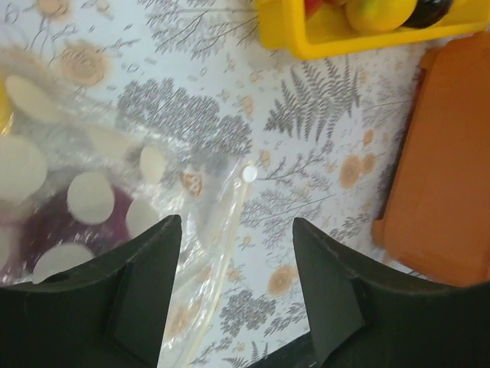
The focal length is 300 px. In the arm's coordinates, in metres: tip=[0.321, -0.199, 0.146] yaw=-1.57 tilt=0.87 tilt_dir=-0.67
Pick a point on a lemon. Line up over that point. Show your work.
Lemon: pixel (368, 15)
Going straight down, the gripper lands at: (146, 179)
Gap right in the picture ≈ 0.207 m
Gap up in the picture ≈ 0.147 m
Picture right, in the arm's axes = (cos(yaw), sin(yaw)) = (cos(-1.57), sin(-1.57)) = (0.001, -1.000)
Picture up, in the arm's axes = (-sin(yaw), cos(yaw)) = (1.000, 0.001)
Move = gap right × picture right + gap up × picture up = 0.207 × (0.001, -1.000) + 0.147 × (1.000, 0.001) = (0.147, -0.207) m
Goal = tip + move = (0.321, -0.199) + (0.147, -0.207) = (0.468, -0.406) m
Distance to move = √(0.147² + (-0.207)²) = 0.254 m
Lined up to begin with (within 0.02 m)? 0.254 ≥ 0.02, so no
